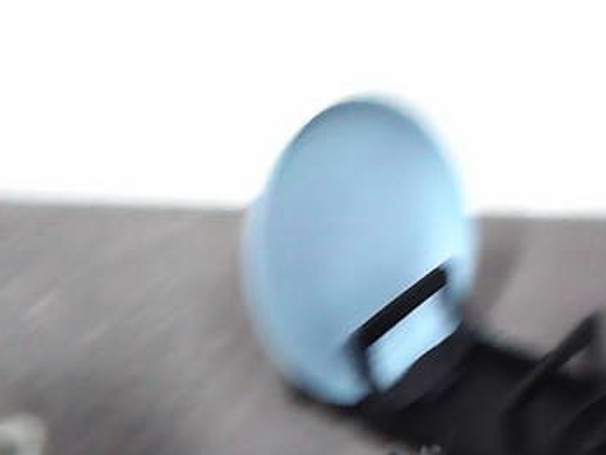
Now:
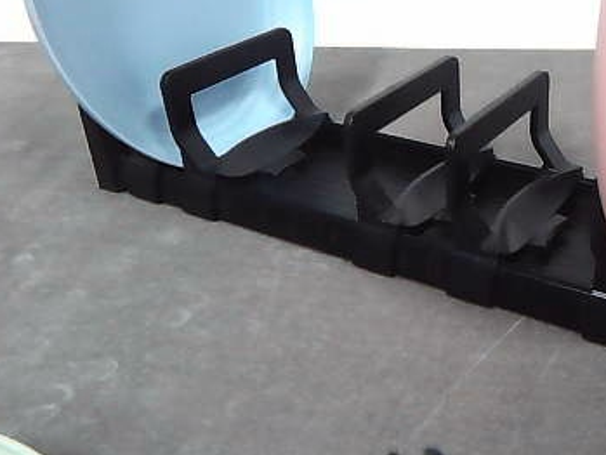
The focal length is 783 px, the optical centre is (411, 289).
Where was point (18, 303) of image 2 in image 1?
out of view
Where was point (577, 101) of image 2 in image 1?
out of view
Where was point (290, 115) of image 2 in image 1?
[448, 332]
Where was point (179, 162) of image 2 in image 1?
[360, 396]
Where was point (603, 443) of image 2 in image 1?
out of view
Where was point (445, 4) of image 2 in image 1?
[581, 183]
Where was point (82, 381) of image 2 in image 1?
out of view
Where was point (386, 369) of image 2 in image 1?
out of view
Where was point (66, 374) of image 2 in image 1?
out of view
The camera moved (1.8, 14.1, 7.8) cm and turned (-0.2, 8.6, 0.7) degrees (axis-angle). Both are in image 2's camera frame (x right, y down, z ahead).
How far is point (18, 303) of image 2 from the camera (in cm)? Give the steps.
Match in image 1: out of view, so can't triangulate
Depth ≈ 37.6 cm
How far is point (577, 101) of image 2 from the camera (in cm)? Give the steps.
Match in image 1: out of view, so can't triangulate
Depth ≈ 58.4 cm
